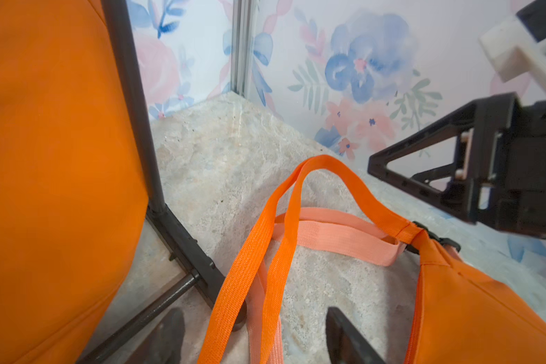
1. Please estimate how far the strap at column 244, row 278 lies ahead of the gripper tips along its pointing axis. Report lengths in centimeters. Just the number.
10.6
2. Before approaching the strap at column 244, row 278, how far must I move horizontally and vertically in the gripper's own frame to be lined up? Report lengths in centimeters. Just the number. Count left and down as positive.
1.1, 9.7
